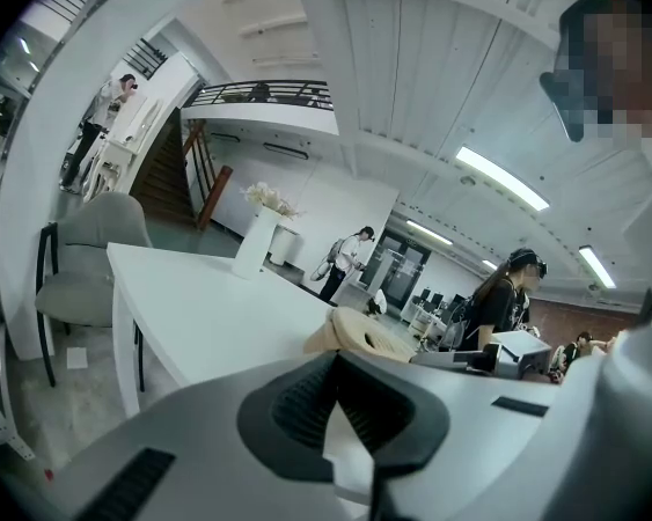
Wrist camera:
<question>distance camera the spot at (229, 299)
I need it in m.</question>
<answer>The camera is 0.362 meters from the spot at (229, 299).</answer>
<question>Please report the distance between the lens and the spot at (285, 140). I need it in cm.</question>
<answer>346.8 centimeters or so.</answer>
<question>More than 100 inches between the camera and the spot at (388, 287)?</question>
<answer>Yes</answer>
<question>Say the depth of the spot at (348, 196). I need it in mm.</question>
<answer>Looks like 3460 millimeters.</answer>
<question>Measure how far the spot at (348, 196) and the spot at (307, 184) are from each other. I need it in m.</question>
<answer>~0.926 meters</answer>
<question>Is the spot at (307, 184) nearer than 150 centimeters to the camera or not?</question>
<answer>No</answer>
